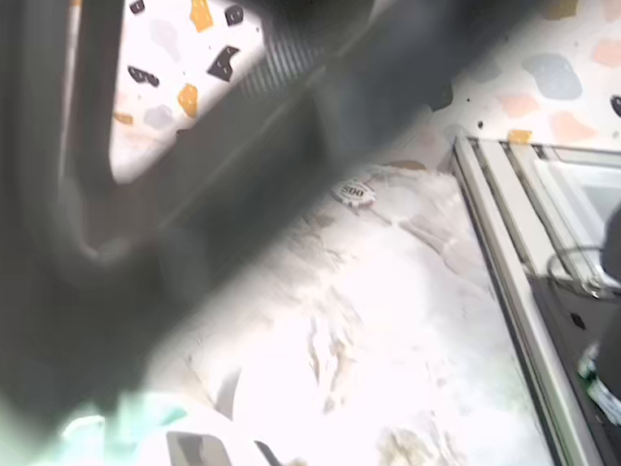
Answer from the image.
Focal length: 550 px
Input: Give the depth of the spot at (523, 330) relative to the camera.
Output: 467 millimeters.
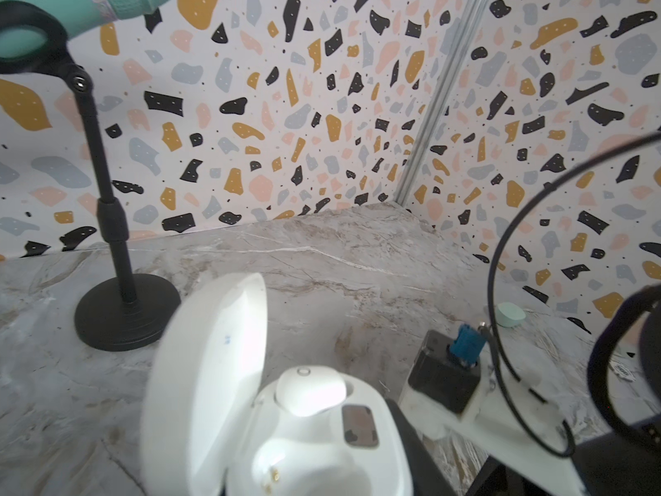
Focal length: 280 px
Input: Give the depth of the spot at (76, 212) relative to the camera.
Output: 408 millimeters.
